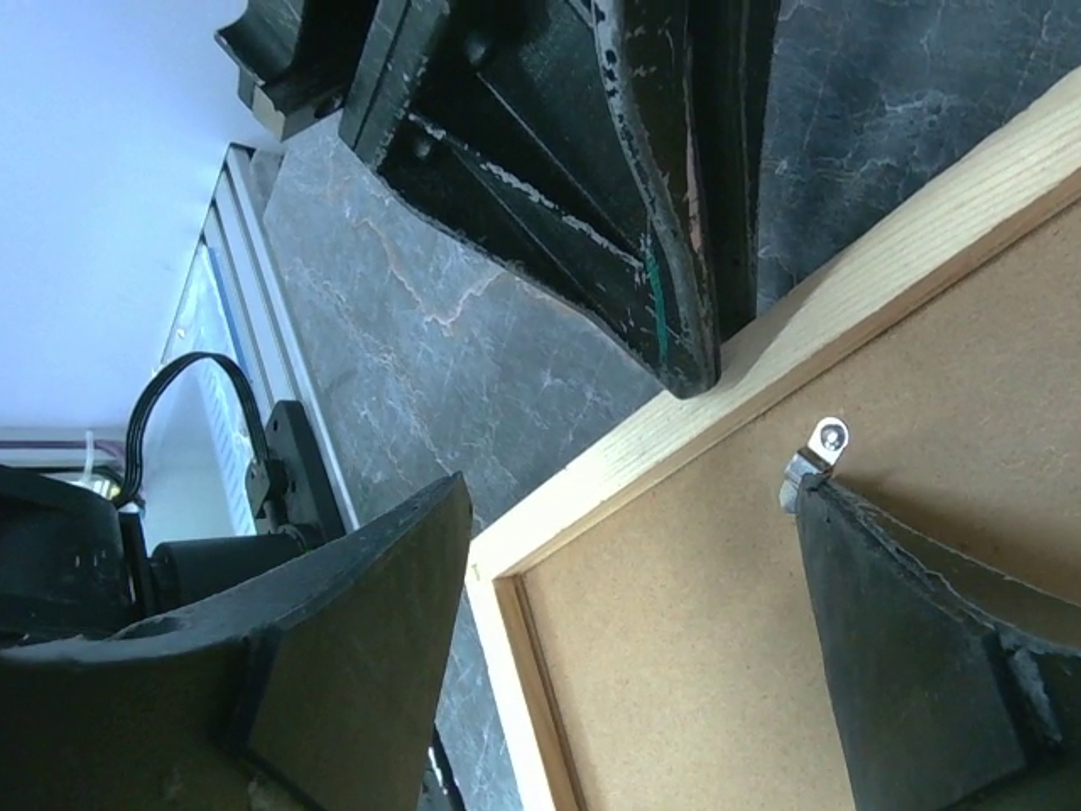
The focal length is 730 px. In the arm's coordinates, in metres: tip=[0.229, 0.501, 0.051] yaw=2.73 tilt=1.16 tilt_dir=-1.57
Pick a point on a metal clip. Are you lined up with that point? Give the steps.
Metal clip: pixel (814, 457)
Spot straight below the gripper: (720, 490)
Error right in the picture ≈ 0.025 m
Error up in the picture ≈ 0.007 m
Picture right, in the arm's axes = (cos(yaw), sin(yaw)) = (cos(2.73), sin(2.73)) = (-0.916, 0.400)
Picture up, in the arm's axes = (-sin(yaw), cos(yaw)) = (-0.400, -0.916)
Move = error right × picture right + error up × picture up = 0.025 × (-0.916, 0.400) + 0.007 × (-0.400, -0.916) = (-0.026, 0.004) m
Target = tip + move = (0.229, 0.501) + (-0.026, 0.004) = (0.203, 0.505) m
Distance to move = √((-0.026)² + 0.004²) = 0.026 m
Lined up (within 0.02 m)? 0.026 ≥ 0.02, so no
